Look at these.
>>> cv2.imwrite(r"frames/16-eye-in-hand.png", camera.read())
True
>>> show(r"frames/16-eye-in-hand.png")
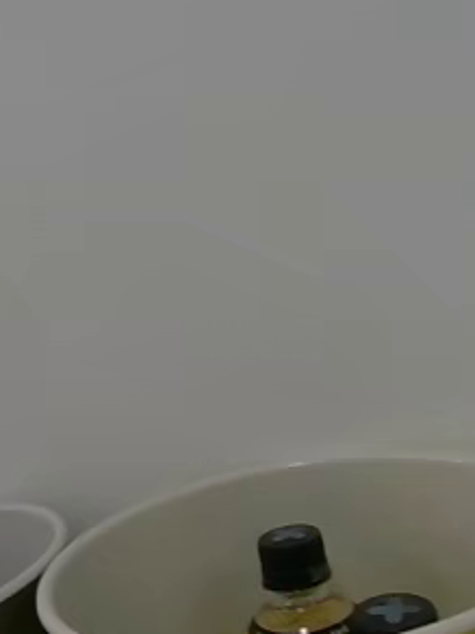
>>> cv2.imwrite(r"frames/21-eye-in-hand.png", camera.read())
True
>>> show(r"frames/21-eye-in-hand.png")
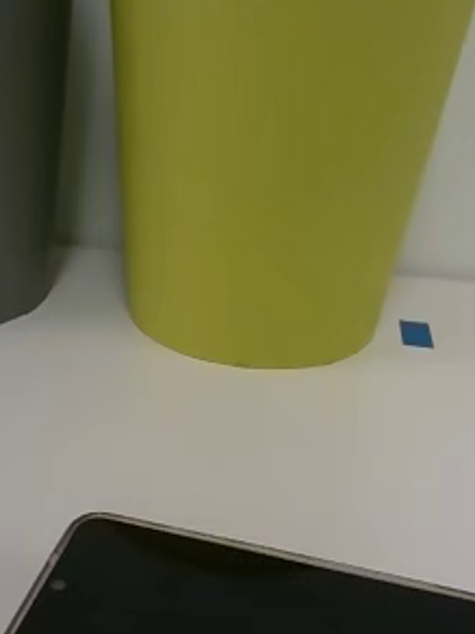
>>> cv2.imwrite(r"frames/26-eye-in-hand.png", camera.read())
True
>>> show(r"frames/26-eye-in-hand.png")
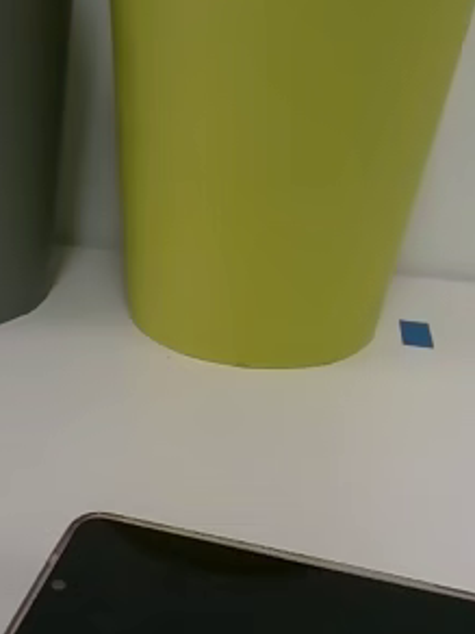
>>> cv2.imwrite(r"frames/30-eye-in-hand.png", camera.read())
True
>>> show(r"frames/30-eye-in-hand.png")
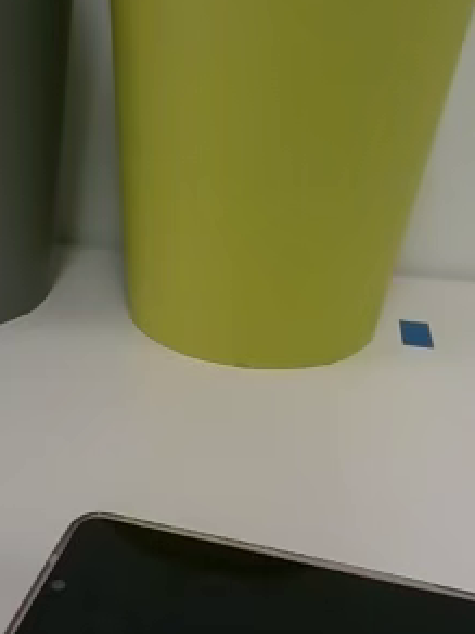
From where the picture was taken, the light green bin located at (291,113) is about 42.5 cm away.
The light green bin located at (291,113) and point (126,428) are 16.9 cm apart.
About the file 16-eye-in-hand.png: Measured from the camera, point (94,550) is 37.0 cm away.
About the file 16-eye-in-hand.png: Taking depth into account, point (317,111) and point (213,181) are 5.5 cm apart.
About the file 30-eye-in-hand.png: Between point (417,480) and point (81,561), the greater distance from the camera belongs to point (417,480).
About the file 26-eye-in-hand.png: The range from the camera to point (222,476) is 38.7 cm.
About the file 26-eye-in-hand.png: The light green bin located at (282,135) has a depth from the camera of 43.0 cm.
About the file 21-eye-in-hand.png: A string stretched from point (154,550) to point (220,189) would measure 22.1 cm.
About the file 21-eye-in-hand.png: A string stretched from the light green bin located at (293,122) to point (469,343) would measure 20.1 cm.
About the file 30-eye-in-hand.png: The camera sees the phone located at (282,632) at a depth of 24.8 cm.
